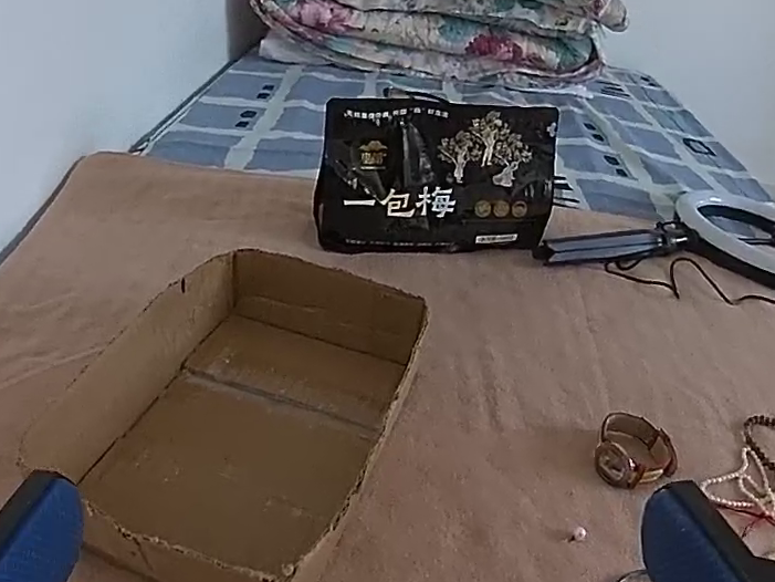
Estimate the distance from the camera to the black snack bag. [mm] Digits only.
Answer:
640
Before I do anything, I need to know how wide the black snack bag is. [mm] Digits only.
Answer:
146
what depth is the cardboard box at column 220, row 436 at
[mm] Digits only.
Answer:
432
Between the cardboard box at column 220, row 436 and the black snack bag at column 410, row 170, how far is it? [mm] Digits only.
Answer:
325
